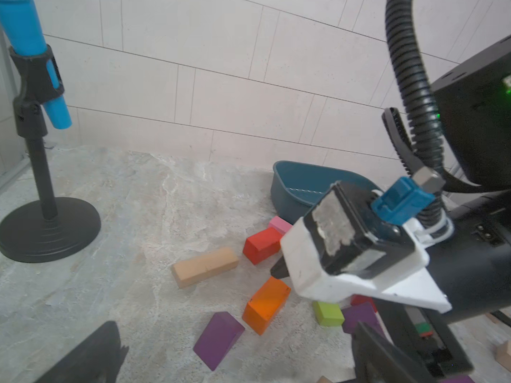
Compare the red cube located at (261, 246) and the plain wooden block located at (193, 270): which is nearer the fingertips?
1: the red cube 2: the plain wooden block
Answer: 2: the plain wooden block
How much approach distance remains between the fingertips and the green cube located at (328, 313)?
1: 31 millimetres 2: 327 millimetres 3: 149 millimetres 4: 68 millimetres
Answer: 3: 149 millimetres
left/right distance from the fingertips to the green cube located at (328, 313)
1: 118 millimetres left 2: 118 millimetres right
Answer: 2: 118 millimetres right
